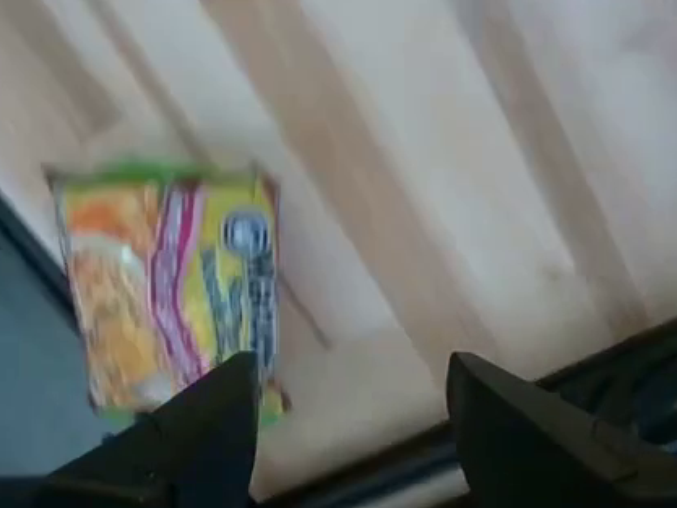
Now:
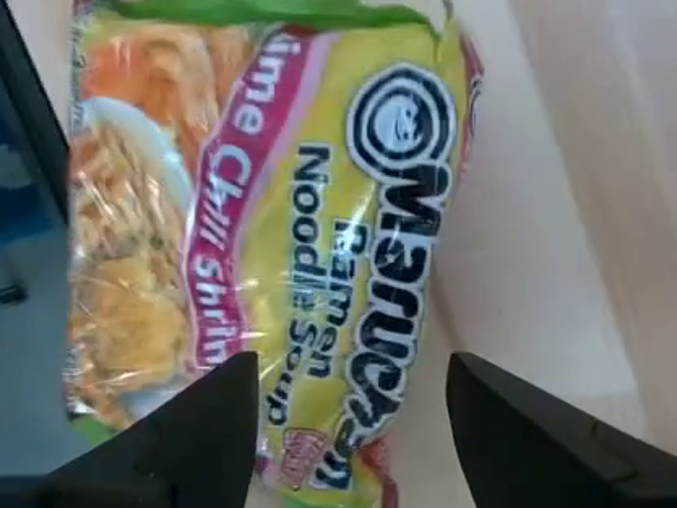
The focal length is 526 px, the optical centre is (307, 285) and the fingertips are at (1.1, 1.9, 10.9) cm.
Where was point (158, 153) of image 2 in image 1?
[123, 258]
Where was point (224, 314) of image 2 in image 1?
[178, 333]
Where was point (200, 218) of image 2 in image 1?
[154, 289]
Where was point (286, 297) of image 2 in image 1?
[210, 319]
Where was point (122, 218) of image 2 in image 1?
[108, 295]
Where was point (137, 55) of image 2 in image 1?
[98, 208]
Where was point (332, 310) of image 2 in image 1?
[234, 320]
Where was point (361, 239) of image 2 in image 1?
[240, 283]
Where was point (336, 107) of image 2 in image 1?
[214, 226]
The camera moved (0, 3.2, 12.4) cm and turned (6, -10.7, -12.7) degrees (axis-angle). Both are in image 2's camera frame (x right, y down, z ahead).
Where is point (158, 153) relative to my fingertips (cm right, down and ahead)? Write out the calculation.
Match in image 1: (123, 258)
Lens distortion: small
Without the rotation = (123, 258) rotated by (-6, 10.7, 12.7) degrees = (231, 285)
Disparity in y = 285 - 153 = 132 px
Pixels from centre = 285 - 285 = 0 px
Depth = (focal length * move down - pixels from centre * move ahead) / disparity = (526 * 3.2 - 0 * 12.4) / 132 = (1683.2 - 0) / 132 = 1683.2 / 132 = 12.8 cm
Right of the camera = (x - centre x) * depth / focal length = (158 - 307) * 12.8 / 526 = -3.6 cm
Down from the camera = (y - centre y) * depth / focal length = (153 - 285) * 12.8 / 526 = -3.2 cm
Offset = (right, down, depth) - fingertips = (-3.6, -3.2, 12.8) - (1.1, 1.9, 10.9) = (-4.7, -5.1, 1.9) cm
Between the fingers? no
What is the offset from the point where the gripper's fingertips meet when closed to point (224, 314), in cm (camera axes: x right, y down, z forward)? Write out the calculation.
Match in image 1: (178, 333)
Lens distortion: small
Without the rotation = (178, 333) rotated by (-6, 10.7, 12.7) degrees = (264, 368)
Disparity in y = 368 - 314 = 54 px
Pixels from centre = 368 - 285 = 83 px
Depth = (focal length * move down - pixels from centre * move ahead) / disparity = (526 * 3.2 - 83 * 12.4) / 54 = (1683.2 - 1029.2) / 54 = 654 / 54 = 12.1 cm
Right of the camera = (x - centre x) * depth / focal length = (224 - 307) * 12.1 / 526 = -1.9 cm
Down from the camera = (y - centre y) * depth / focal length = (314 - 285) * 12.1 / 526 = 0.7 cm
Offset = (right, down, depth) - fingertips = (-1.9, 0.7, 12.1) - (1.1, 1.9, 10.9) = (-3.0, -1.2, 1.2) cm
Between the fingers? maybe
